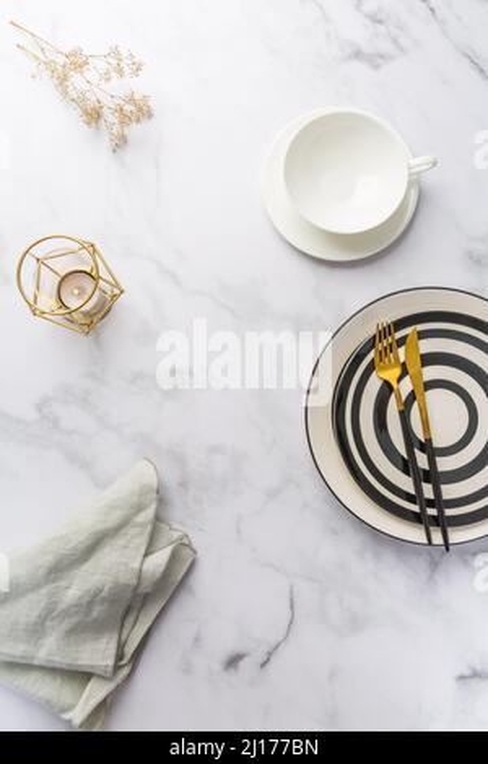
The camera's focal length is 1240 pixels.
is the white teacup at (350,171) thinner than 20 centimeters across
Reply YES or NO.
YES
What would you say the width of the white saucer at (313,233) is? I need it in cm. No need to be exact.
13 centimeters
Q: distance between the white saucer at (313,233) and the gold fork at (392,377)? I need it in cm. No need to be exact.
15 centimeters
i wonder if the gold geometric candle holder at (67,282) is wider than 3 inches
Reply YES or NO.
YES
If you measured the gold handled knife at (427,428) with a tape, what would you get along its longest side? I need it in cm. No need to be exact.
20 centimeters
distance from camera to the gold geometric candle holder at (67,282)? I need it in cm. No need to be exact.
115 centimeters
